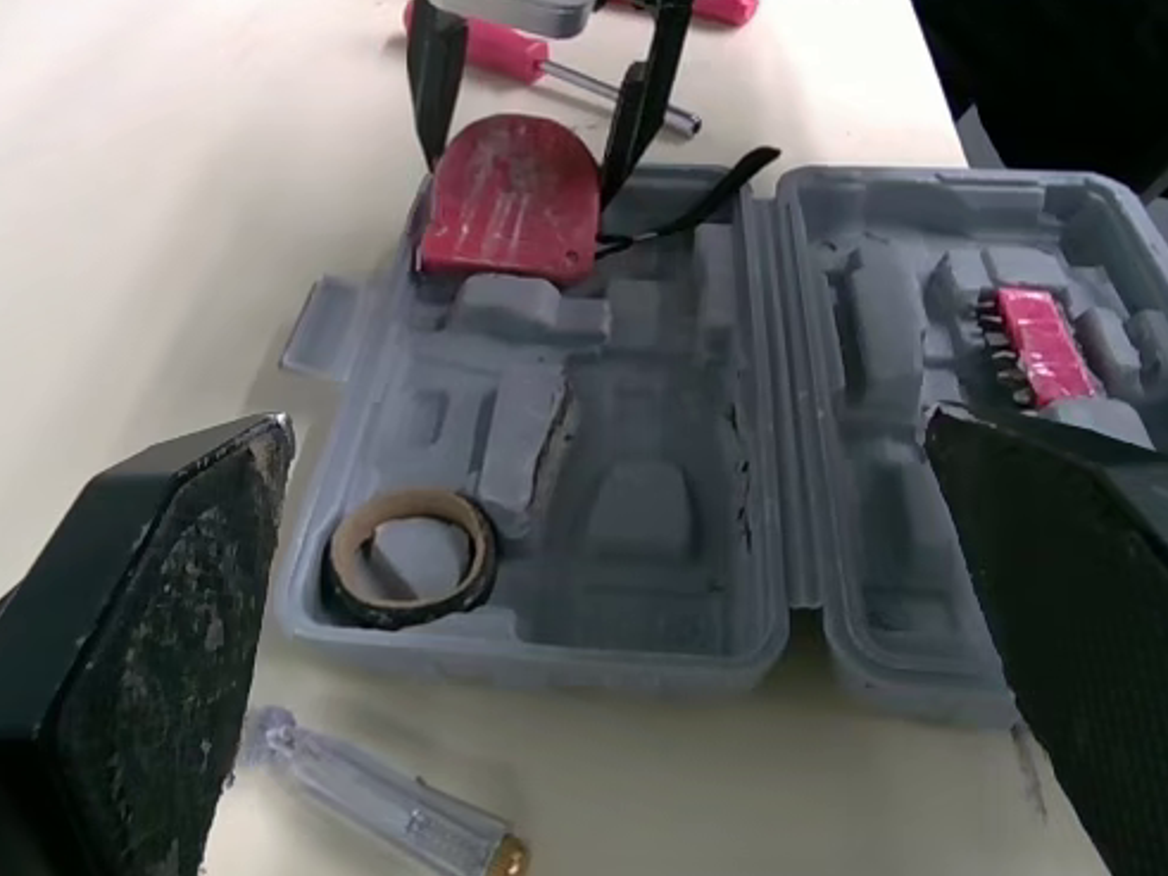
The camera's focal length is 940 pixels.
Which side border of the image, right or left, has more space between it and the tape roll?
right
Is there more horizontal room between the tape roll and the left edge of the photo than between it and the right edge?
no
